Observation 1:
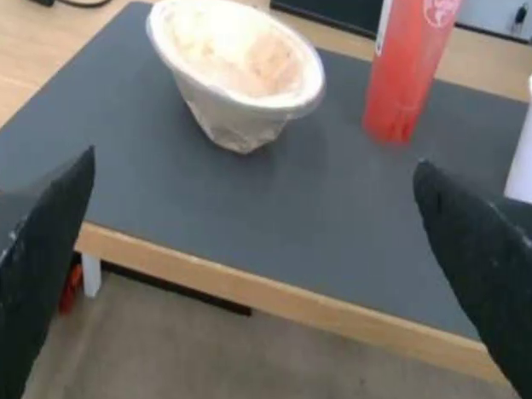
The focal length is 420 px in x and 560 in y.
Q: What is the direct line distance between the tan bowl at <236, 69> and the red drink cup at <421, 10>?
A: The 3D distance between the tan bowl at <236, 69> and the red drink cup at <421, 10> comes to 18.5 centimetres.
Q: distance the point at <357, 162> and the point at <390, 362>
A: The point at <357, 162> and the point at <390, 362> are 100.1 centimetres apart.
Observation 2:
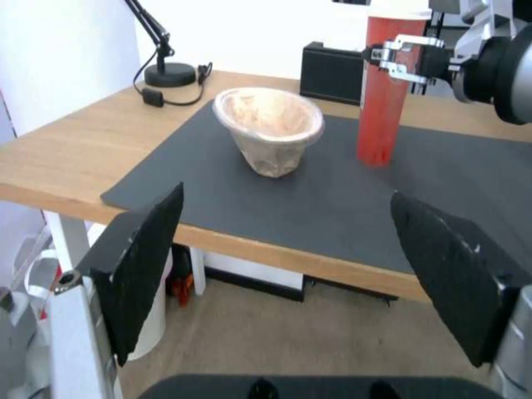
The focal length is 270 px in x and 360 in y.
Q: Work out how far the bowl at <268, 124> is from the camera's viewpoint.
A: The camera sees the bowl at <268, 124> at a depth of 48.0 centimetres.
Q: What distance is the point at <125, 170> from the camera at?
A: The distance from the camera to the point at <125, 170> is 40.1 centimetres.
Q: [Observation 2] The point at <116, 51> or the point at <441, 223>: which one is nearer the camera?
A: Of the point at <116, 51> and the point at <441, 223>, the lower depth value goes to the point at <441, 223>.
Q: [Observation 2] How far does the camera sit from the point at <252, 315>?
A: The distance between the lens and the point at <252, 315> is 119.5 centimetres.
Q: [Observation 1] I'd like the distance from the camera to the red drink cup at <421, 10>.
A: The depth at the red drink cup at <421, 10> is 39.8 centimetres.
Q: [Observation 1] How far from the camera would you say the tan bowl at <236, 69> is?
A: The tan bowl at <236, 69> appears at a camera distance of 45.4 centimetres.
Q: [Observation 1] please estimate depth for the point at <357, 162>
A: Along the camera's viewing axis, the point at <357, 162> is 43.0 centimetres out.
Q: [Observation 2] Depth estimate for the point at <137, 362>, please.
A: The point at <137, 362> has a depth from the camera of 102.8 centimetres.
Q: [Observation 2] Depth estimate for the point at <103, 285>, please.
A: Along the camera's viewing axis, the point at <103, 285> is 7.5 centimetres out.
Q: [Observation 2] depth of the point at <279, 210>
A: Measured from the camera, the point at <279, 210> is 35.2 centimetres away.
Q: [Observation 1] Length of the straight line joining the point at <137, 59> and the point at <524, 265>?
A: The vector from the point at <137, 59> to the point at <524, 265> has a length of 46.0 centimetres.
